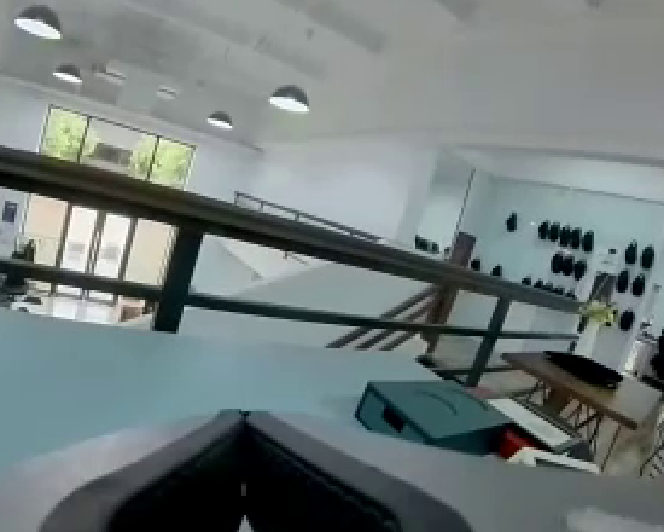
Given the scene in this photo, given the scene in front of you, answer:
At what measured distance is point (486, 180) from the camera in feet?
16.626

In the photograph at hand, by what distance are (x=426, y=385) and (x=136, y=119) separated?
19.989ft

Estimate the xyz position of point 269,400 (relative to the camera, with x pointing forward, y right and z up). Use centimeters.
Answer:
(56.6, -9.4, -21.7)

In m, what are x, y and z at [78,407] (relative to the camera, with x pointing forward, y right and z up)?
(0.354, -0.292, -0.180)

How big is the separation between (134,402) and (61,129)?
6.203 meters

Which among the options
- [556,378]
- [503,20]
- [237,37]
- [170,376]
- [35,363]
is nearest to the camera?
[35,363]

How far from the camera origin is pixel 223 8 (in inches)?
158.08

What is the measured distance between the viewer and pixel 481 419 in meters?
0.585

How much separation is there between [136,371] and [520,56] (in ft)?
15.065

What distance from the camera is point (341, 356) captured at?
0.870m

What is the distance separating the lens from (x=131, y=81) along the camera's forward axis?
187.49 inches

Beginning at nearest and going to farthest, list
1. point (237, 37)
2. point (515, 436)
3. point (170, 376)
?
point (170, 376) → point (515, 436) → point (237, 37)

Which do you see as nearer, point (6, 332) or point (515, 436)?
point (6, 332)

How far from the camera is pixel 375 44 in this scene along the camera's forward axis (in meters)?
4.523

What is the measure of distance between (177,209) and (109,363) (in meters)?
0.338

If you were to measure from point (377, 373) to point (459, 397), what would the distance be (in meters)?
0.223

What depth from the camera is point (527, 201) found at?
465.4 centimetres

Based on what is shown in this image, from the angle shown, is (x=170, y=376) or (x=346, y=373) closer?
(x=170, y=376)

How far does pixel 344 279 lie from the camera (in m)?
2.900

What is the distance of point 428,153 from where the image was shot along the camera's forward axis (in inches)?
174.25

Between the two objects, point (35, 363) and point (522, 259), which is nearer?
point (35, 363)

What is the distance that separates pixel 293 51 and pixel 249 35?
0.775 metres

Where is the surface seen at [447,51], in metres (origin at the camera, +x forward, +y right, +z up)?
(4.185, 1.561, 2.603)
